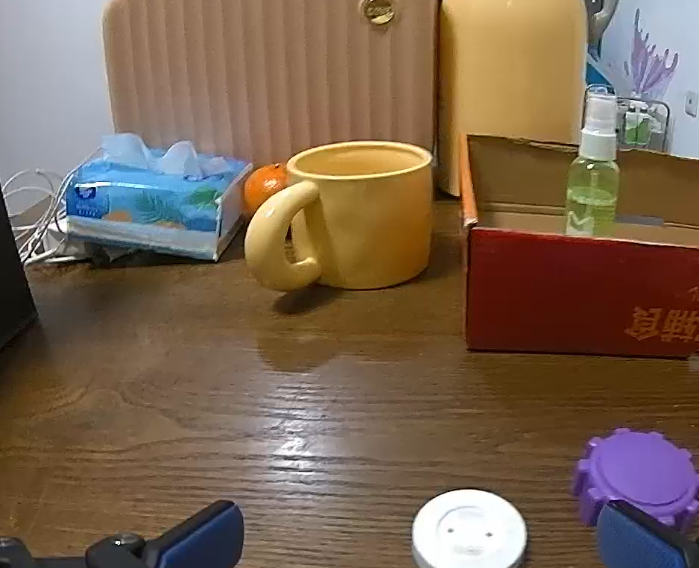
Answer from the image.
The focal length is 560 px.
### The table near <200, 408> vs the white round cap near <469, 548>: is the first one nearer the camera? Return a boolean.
false

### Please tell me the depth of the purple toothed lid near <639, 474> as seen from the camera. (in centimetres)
17.9 cm

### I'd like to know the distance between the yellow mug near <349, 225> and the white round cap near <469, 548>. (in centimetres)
21.4 cm

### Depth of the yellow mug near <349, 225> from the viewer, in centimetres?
33.8 cm

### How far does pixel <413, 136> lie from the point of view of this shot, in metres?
0.475 m

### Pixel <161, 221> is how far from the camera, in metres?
0.399 m

